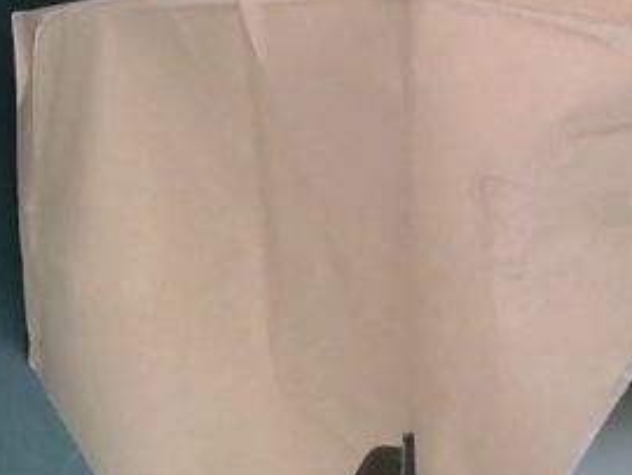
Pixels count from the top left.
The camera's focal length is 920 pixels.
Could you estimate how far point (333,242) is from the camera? Around 12.0 centimetres.
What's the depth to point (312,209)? It's 12.4 centimetres away.
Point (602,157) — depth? Estimated at 7.4 centimetres.
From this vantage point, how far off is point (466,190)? I'd estimate 8.8 centimetres.
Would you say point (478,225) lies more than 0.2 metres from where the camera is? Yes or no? No.
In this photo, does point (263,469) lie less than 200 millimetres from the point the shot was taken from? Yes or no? Yes.
